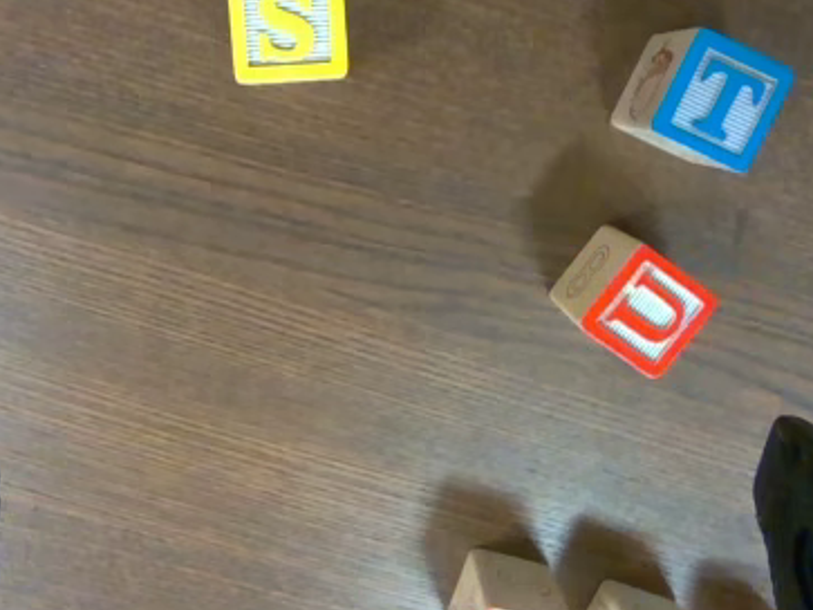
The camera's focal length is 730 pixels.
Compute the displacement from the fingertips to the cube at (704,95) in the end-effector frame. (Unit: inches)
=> 3.7 in right / 0.6 in up / 4.7 in forward
